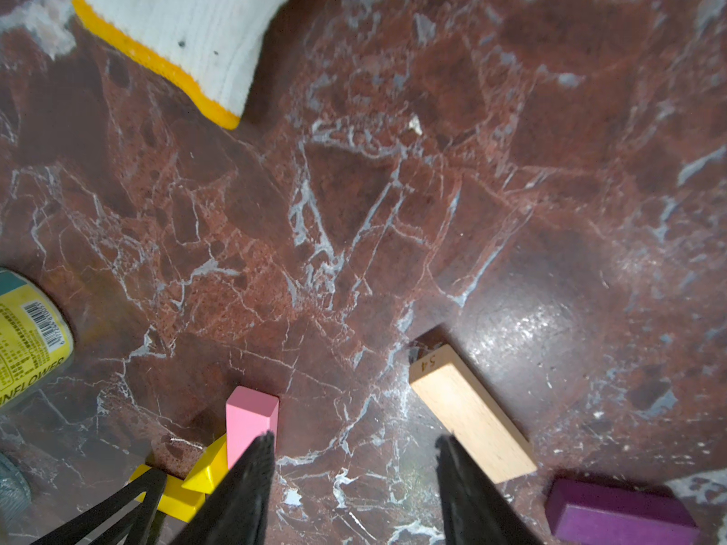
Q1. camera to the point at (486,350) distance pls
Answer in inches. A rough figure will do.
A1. Depth: 6 inches.

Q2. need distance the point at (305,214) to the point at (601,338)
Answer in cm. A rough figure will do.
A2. Looks like 15 centimeters.

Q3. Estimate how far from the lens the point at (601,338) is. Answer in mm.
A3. The depth is 142 millimeters.

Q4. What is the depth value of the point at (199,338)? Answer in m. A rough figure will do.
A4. The camera is 0.19 meters from the point at (199,338).

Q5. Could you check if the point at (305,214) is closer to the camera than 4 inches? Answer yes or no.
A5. No

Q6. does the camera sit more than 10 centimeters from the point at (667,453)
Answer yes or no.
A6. Yes

